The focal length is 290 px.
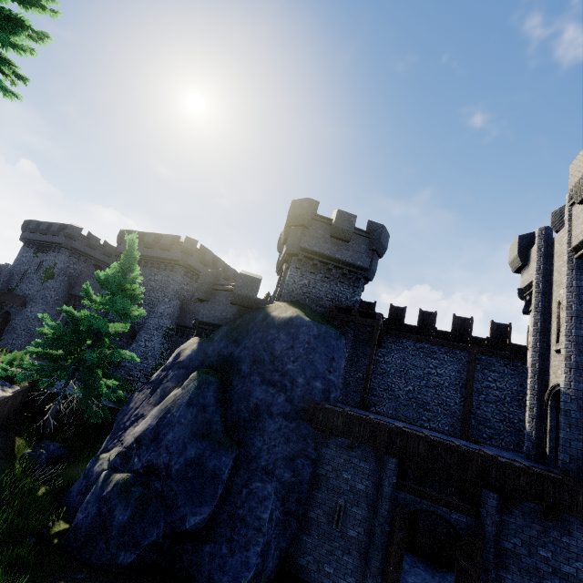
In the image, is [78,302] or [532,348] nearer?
[532,348]

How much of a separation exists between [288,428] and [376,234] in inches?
518

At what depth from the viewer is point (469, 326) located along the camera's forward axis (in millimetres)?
18375

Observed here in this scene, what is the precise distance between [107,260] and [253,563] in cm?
4572

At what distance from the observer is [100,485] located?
405 inches

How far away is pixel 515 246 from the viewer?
55.5 ft

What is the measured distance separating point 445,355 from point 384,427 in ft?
28.4

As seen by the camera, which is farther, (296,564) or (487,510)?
(296,564)

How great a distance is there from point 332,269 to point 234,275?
24.4 metres

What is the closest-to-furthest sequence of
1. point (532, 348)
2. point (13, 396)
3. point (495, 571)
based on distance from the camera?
point (495, 571) → point (13, 396) → point (532, 348)

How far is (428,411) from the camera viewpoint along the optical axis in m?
16.8

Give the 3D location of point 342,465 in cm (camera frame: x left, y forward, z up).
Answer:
(-192, 1109, -660)

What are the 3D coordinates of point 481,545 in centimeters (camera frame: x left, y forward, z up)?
(-565, 866, -754)

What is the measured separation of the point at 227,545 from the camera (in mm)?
9430

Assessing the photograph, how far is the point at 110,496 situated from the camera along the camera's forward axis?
9586mm

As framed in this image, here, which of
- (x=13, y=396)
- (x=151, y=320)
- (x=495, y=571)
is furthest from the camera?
(x=151, y=320)

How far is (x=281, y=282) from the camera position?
18734mm

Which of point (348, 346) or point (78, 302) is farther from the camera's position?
point (78, 302)

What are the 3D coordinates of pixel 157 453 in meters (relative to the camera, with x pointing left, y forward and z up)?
(4.72, 10.24, -5.68)

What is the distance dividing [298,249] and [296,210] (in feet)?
8.20

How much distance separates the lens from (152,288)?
31859 millimetres

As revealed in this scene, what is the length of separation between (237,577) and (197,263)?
28.3 meters

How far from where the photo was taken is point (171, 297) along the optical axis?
31000mm
